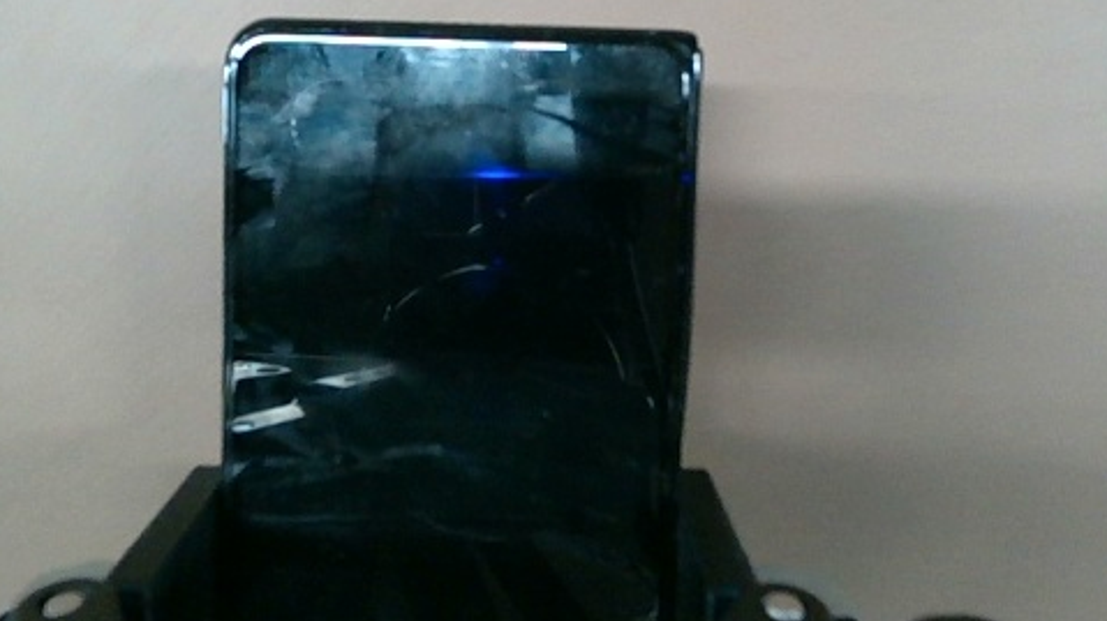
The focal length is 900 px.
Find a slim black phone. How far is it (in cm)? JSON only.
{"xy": [461, 201], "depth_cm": 13.6}
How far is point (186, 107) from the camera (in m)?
0.178
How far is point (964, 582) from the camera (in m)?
0.186
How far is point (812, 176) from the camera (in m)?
0.180
